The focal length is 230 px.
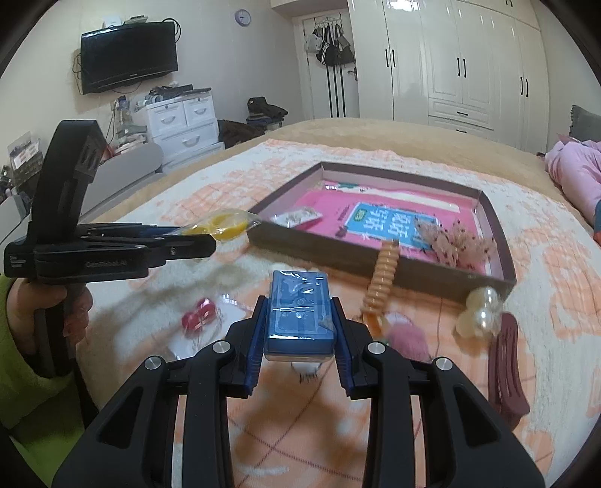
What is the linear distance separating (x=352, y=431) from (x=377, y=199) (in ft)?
1.04

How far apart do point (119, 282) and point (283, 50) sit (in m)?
3.34

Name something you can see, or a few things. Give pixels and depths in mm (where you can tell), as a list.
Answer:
- small packet [298, 217]: 296 mm
- tray [338, 246]: 212 mm
- blue box [299, 319]: 94 mm
- orange coil hair tie [382, 277]
- pink book [382, 222]: 285 mm

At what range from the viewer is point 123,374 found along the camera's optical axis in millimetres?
135

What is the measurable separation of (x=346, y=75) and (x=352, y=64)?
19.1 cm

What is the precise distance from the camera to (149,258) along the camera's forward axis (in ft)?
0.38

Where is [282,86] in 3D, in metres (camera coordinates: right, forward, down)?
(-0.208, 2.478, -2.101)

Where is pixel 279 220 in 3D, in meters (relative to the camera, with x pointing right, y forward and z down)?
(-0.024, 0.292, -0.034)

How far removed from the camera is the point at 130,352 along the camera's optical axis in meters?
0.16

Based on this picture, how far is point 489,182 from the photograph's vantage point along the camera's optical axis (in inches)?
15.62

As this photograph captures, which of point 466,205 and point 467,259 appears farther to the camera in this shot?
point 466,205

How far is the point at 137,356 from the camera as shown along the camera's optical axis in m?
0.15

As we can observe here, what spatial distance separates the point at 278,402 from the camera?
0.413 feet

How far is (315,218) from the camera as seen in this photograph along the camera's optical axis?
29.9cm

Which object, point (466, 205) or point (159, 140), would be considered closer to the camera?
point (466, 205)

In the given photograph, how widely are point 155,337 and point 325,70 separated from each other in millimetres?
3508

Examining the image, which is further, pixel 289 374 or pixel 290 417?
pixel 289 374

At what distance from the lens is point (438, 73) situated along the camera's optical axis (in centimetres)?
154.5
